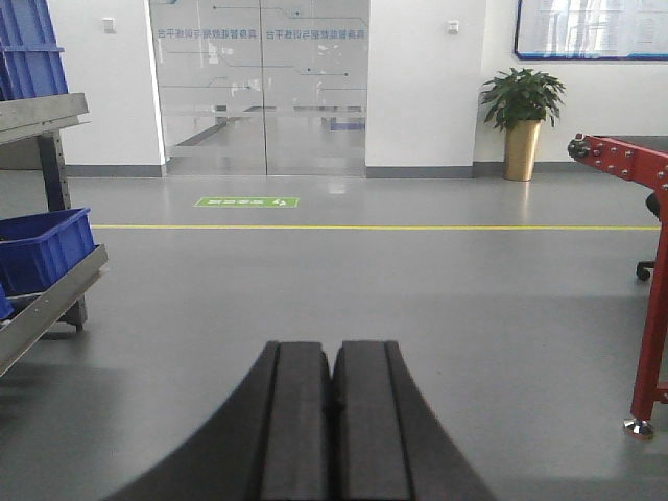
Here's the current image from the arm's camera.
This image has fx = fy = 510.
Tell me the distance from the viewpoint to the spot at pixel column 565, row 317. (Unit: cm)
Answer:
208.1 centimetres
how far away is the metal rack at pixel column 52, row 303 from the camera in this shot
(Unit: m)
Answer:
1.508 metres
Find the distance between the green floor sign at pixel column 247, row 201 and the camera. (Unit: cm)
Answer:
372.0 centimetres
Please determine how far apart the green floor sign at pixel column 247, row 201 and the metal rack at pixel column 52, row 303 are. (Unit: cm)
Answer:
226.4 centimetres
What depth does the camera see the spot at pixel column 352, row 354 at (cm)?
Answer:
11.0 centimetres
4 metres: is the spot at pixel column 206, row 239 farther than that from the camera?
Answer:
no
